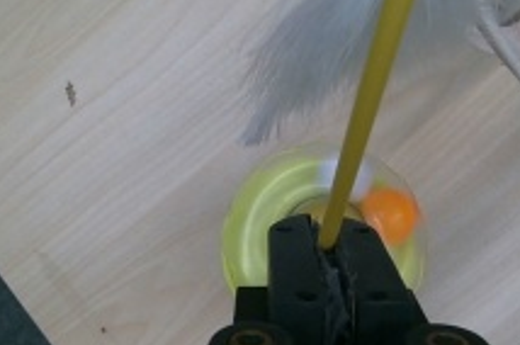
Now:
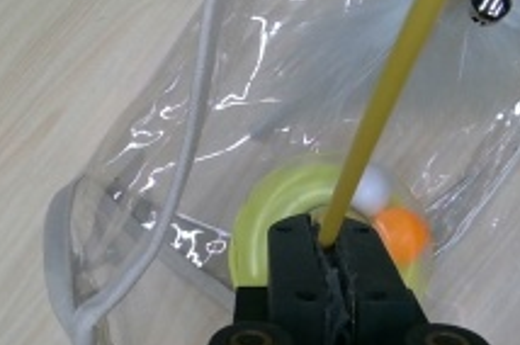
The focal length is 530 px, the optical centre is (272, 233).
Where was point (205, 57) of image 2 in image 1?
out of view
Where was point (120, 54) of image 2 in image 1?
out of view
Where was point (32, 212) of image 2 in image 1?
out of view
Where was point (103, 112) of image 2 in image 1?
out of view
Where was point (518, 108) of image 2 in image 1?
out of view
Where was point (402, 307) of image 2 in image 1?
on the gripper
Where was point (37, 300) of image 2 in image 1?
out of view
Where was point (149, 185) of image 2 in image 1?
out of view
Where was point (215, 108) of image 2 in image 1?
out of view
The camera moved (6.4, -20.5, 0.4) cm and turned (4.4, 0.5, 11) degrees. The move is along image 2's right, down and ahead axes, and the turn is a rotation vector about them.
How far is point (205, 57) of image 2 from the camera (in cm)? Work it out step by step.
Same point in image 1: out of view, so can't triangulate
Estimated depth: about 32.5 cm
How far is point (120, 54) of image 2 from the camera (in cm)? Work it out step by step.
Same point in image 1: out of view, so can't triangulate
Estimated depth: about 33.3 cm
